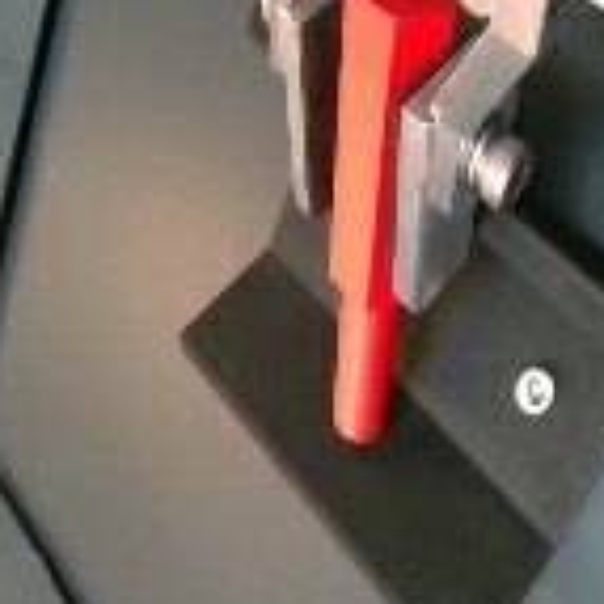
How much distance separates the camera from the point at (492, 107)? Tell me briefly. 10.6 cm.
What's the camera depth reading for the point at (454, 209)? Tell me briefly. Approximately 11.9 cm.
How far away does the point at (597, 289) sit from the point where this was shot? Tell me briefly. Around 13.1 cm.
